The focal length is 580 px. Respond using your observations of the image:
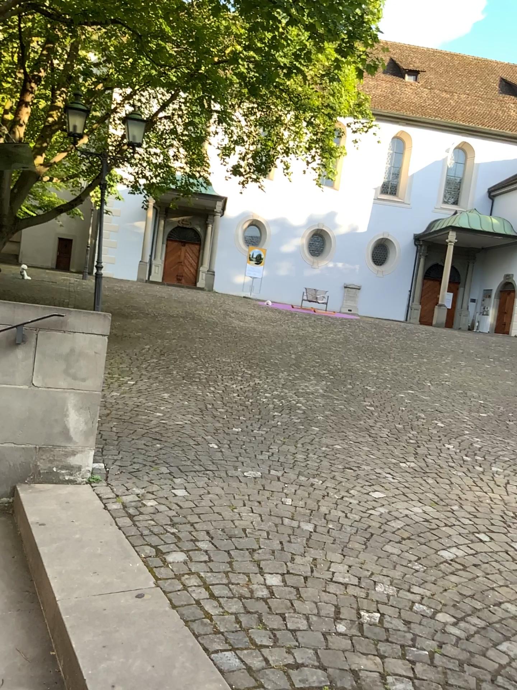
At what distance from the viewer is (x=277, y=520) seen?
2.86 meters

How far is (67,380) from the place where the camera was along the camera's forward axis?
306 centimetres

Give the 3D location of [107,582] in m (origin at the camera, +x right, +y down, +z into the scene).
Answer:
(-0.53, 0.86, 2.03)

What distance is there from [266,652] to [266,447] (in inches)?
96.5

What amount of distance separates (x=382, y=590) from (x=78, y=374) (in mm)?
1846

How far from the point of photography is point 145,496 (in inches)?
116

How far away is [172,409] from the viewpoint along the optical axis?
4883 mm

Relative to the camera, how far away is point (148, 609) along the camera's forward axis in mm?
1878

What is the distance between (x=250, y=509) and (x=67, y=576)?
1114mm

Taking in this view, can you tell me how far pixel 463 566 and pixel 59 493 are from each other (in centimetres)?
195

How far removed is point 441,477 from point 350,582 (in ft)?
6.41

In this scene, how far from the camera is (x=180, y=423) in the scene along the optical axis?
178 inches

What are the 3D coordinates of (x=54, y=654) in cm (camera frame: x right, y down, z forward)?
(-63, 98, 178)

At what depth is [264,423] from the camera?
489 cm

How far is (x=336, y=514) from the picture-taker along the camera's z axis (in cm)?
305

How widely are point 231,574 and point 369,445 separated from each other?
267 centimetres

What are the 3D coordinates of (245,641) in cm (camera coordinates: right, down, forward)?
(-4, 94, 179)

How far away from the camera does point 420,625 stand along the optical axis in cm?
206
